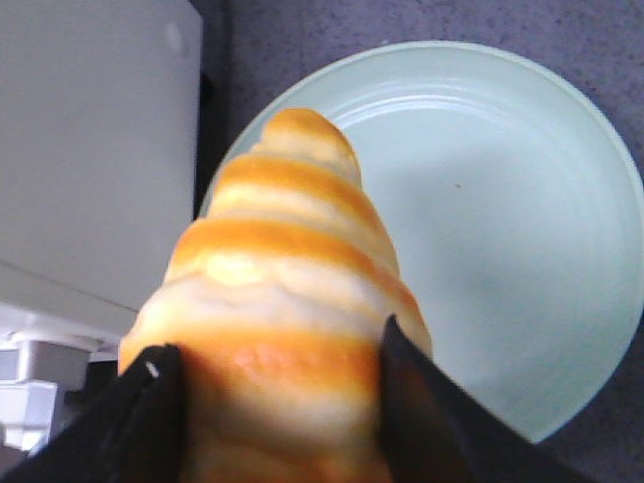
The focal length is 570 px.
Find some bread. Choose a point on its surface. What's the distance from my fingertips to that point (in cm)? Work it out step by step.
Where the fingertips would meet: pixel (281, 386), depth ≈ 11.7 cm
Bread: pixel (282, 288), depth ≈ 10.1 cm
Ahead = object depth − fingertip depth = 10.1 − 11.7 = -1.6 cm
Right of the fingertips ≈ 0.0 cm
Down from the fingertips ≈ -2.1 cm
Straight-line distance = √(ahead² + right² + down²) = √((-1.6)² + 0.0² + (-2.1)²) = 2.6 cm
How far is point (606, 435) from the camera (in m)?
0.213
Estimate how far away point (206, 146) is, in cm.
34.9
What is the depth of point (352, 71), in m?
0.288
